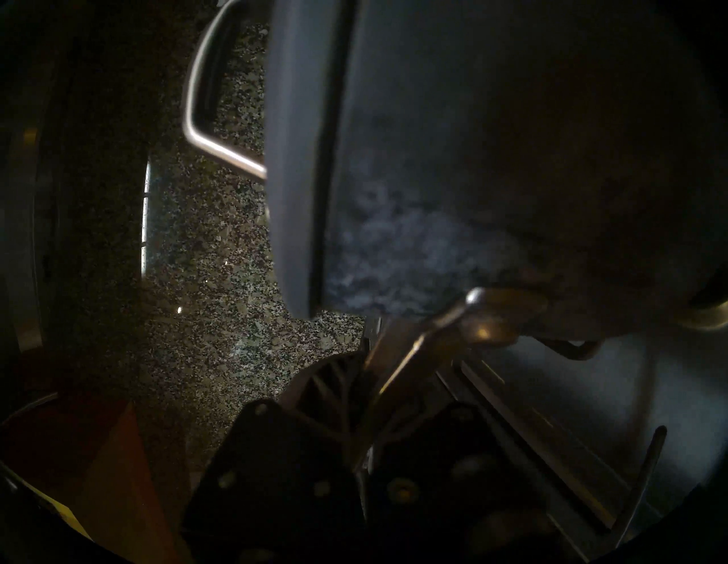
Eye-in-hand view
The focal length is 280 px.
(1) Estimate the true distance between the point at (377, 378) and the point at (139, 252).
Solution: roughly 19.9 inches
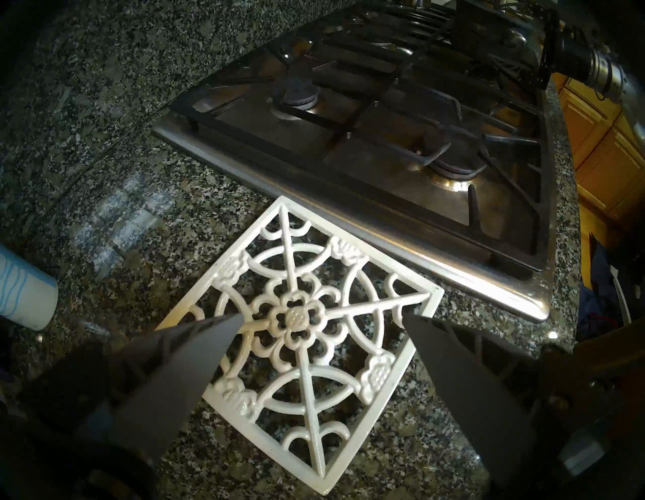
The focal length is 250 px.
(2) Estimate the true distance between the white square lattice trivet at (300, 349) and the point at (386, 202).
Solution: roughly 5.7 inches
